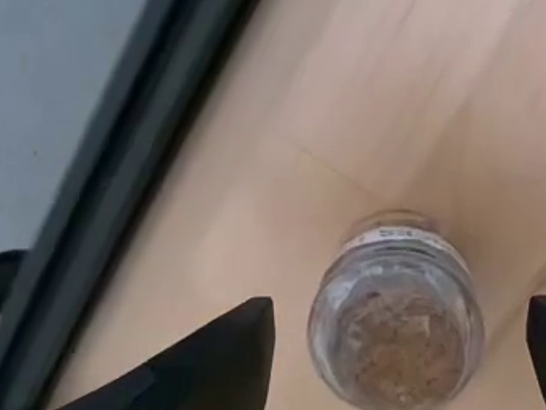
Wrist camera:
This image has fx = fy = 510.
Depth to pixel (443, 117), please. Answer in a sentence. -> The camera sees pixel (443, 117) at a depth of 5.6in.
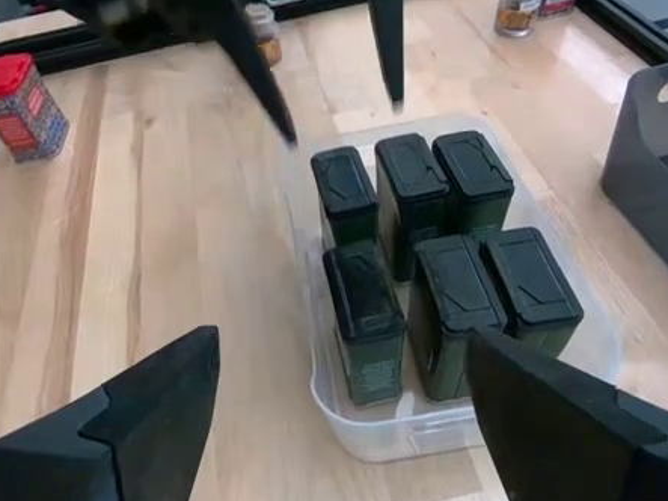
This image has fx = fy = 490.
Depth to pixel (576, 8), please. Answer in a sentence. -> The camera sees pixel (576, 8) at a depth of 22.1in.
